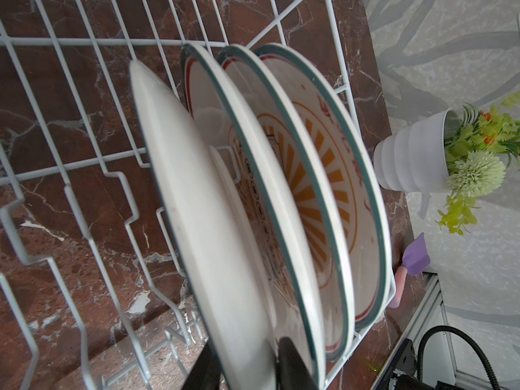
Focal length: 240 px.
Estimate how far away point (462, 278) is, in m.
0.59
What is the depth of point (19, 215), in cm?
17.1
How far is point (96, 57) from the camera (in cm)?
20.3
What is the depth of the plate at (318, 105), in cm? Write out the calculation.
Physical size ~ 12.3 cm
Edge pixels: (291, 49), (385, 305)
Size in the image = sqrt((385 - 291)**2 + (305 - 49)**2) = 273 px
Depth = focal length * physical size / size in the image = 240 * 12.3 / 273 = 10.8 cm
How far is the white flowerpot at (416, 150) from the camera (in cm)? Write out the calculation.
Physical size ~ 11.2 cm
Edge pixels: (374, 150), (443, 151)
Size in the image = sqrt((443 - 374)**2 + (151 - 150)**2) = 69 px
Depth = focal length * physical size / size in the image = 240 * 11.2 / 69 = 39.0 cm
